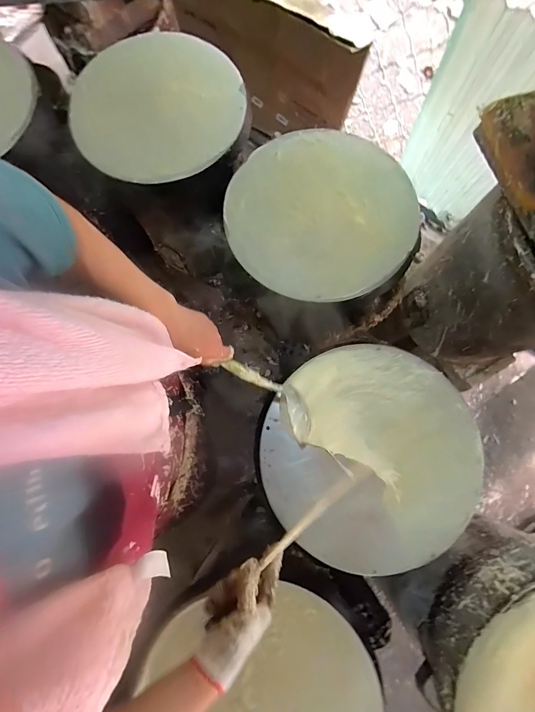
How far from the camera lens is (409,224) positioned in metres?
0.657

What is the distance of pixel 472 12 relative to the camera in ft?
2.311

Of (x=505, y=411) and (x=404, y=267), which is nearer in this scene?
(x=404, y=267)

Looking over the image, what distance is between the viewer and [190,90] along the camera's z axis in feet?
2.489

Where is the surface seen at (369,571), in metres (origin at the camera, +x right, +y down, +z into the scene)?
(0.173, 0.365, 0.557)

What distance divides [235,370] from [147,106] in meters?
0.718

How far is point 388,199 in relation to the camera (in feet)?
2.195

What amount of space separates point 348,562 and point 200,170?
818 millimetres

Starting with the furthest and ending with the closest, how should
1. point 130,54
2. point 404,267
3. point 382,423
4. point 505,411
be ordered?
point 505,411
point 130,54
point 404,267
point 382,423

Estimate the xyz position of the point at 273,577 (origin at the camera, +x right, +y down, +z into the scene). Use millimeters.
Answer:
(9, 346, 513)

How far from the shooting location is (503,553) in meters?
0.578

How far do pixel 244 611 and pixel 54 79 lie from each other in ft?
5.799

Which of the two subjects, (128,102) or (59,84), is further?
(59,84)

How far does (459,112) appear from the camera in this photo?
0.962 metres

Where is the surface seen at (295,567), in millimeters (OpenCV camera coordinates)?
(54, 401, 624)

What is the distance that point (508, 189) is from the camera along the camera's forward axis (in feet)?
1.956

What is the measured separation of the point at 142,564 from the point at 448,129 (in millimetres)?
1363

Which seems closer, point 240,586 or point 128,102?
point 240,586

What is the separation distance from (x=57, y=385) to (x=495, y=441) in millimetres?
1659

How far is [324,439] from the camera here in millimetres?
583

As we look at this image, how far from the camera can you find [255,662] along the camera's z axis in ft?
1.727

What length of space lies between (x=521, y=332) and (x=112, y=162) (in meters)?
1.043

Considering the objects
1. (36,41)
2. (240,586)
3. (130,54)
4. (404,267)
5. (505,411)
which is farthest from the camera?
(36,41)
